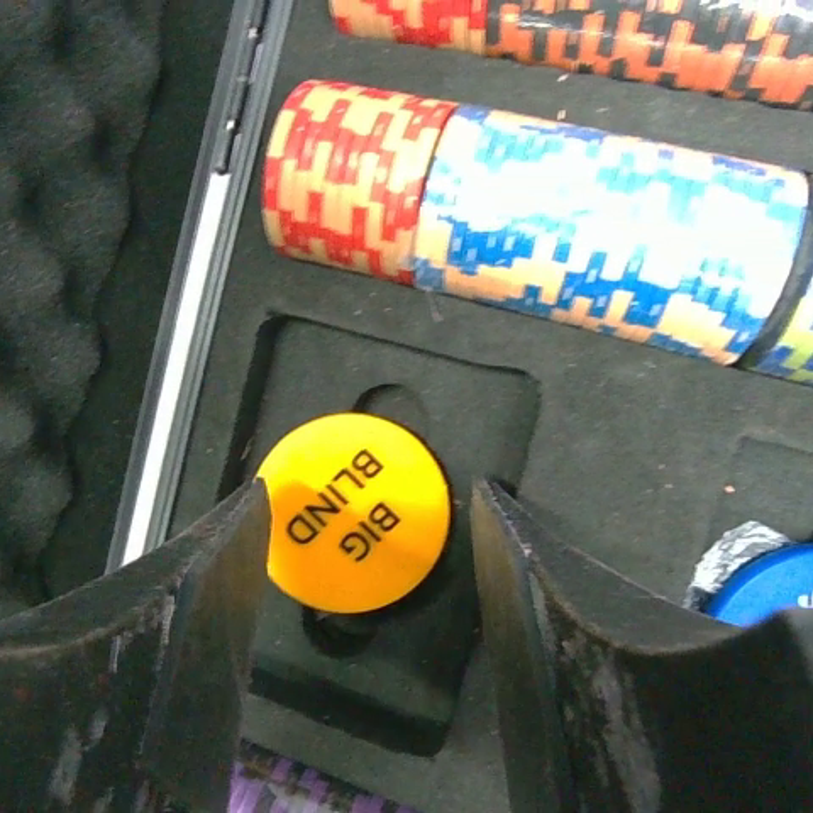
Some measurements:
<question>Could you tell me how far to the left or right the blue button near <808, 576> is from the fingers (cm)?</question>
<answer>Estimate: 9.3 centimetres to the right.</answer>
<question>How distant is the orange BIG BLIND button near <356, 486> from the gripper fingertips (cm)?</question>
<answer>Estimated at 0.4 centimetres.</answer>
